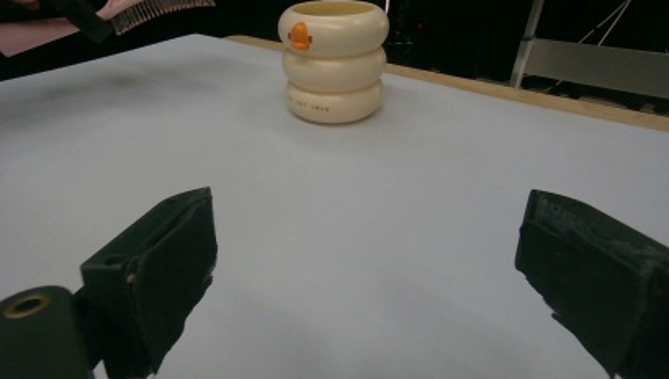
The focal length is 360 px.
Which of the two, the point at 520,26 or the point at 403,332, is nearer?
the point at 403,332

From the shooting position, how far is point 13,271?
20.5 cm

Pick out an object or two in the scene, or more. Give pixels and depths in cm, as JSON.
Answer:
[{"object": "cream ringed cup", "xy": [334, 64], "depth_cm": 30.9}]

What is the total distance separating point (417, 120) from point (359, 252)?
0.191 metres

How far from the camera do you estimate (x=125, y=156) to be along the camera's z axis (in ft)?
1.010

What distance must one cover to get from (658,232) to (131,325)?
0.288 m

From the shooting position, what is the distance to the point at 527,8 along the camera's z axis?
145.2 centimetres

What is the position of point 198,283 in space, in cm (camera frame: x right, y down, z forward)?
(-3.1, 2.1, 8.0)

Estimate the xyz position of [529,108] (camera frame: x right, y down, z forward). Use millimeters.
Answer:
(205, -85, 375)

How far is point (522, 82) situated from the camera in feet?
5.252

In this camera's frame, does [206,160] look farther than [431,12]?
No

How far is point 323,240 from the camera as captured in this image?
8.75 inches

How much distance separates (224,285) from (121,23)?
1.134ft

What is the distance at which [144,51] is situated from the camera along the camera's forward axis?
57.6 cm

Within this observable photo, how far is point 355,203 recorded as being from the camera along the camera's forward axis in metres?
0.252

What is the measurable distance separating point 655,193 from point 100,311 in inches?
13.05

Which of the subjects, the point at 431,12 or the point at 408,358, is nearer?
the point at 408,358

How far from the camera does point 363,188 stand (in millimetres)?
265
